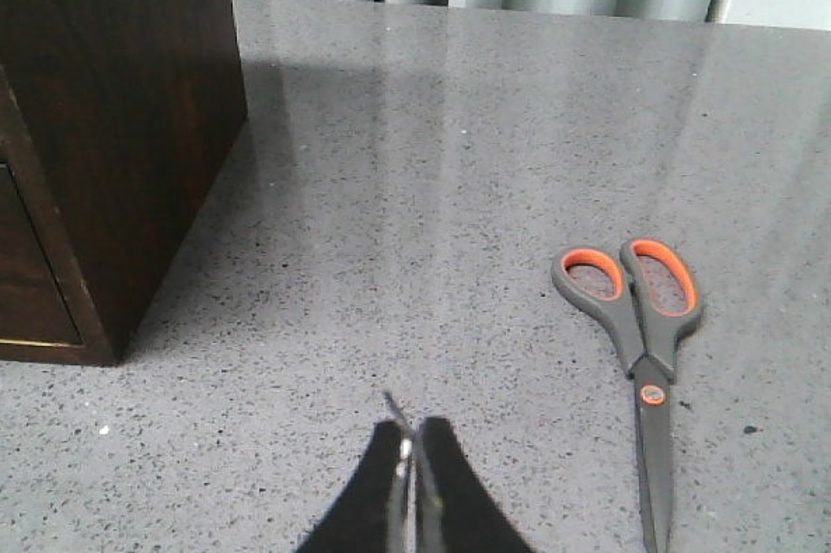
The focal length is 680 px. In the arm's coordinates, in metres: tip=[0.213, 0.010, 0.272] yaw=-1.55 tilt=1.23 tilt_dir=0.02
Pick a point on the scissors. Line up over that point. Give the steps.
Scissors: at (646, 331)
Spot straight below the gripper: below the image
Offset right in the image ≈ 0.115 m
Offset up in the image ≈ 0.178 m
Image right, in the arm's axes = (cos(yaw), sin(yaw)) = (cos(-1.55), sin(-1.55)) = (0.021, -1.000)
Image up, in the arm's axes = (-sin(yaw), cos(yaw)) = (1.000, 0.021)
Move = offset right × image right + offset up × image up = 0.115 × (0.021, -1.000) + 0.178 × (1.000, 0.021) = (0.180, -0.111) m
Goal = tip + move = (0.213, 0.010) + (0.180, -0.111) = (0.393, -0.101) m
Distance to move = √(0.180² + (-0.111)²) = 0.211 m
Already lined up (within 0.02 m)? 0.211 ≥ 0.02, so no
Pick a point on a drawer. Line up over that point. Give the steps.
Drawer: at (11, 296)
Spot straight below the gripper: below the image
Offset right in the image ≈ -0.178 m
Offset up in the image ≈ 0.164 m
Image right, in the arm's axes = (cos(yaw), sin(yaw)) = (cos(-1.55), sin(-1.55)) = (0.021, -1.000)
Image up, in the arm's axes = (-sin(yaw), cos(yaw)) = (1.000, 0.021)
Move = offset right × image right + offset up × image up = -0.178 × (0.021, -1.000) + 0.164 × (1.000, 0.021) = (0.160, 0.181) m
Goal = tip + move = (0.213, 0.010) + (0.160, 0.181) = (0.373, 0.191) m
Distance to move = √(0.160² + 0.181²) = 0.242 m
Already lined up (within 0.02 m)? 0.242 ≥ 0.02, so no
